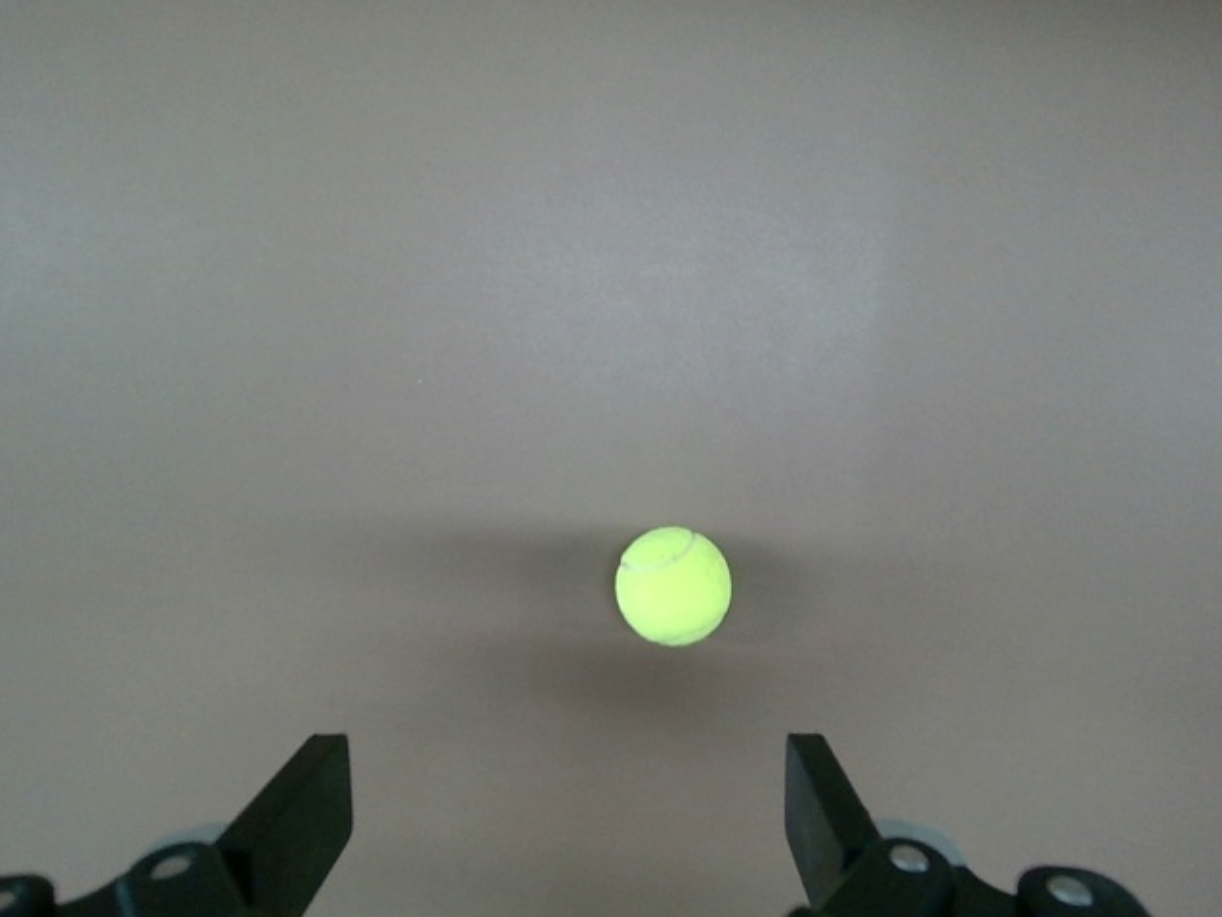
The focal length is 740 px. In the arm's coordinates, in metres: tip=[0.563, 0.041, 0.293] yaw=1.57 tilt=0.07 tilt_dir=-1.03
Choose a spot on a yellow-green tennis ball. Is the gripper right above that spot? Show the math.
Yellow-green tennis ball: pixel (673, 577)
Spot straight below the gripper: (626, 513)
Offset right in the picture ~ 0.026 m
Offset up in the picture ~ -0.028 m
Picture right, in the arm's axes = (cos(yaw), sin(yaw)) = (cos(1.57), sin(1.57)) = (0.001, 1.000)
Picture up, in the arm's axes = (-sin(yaw), cos(yaw)) = (-1.000, 0.001)
Move = offset right * picture right + offset up * picture up = 0.026 * (0.001, 1.000) + (-0.028) * (-1.000, 0.001) = (0.028, 0.026) m
New position = tip + move = (0.563, 0.041) + (0.028, 0.026) = (0.591, 0.067) m
Distance to move = sqrt(0.028**2 + 0.026**2) = 0.038 m
Lined up (within 0.02 m)? 0.038 >= 0.02, so no
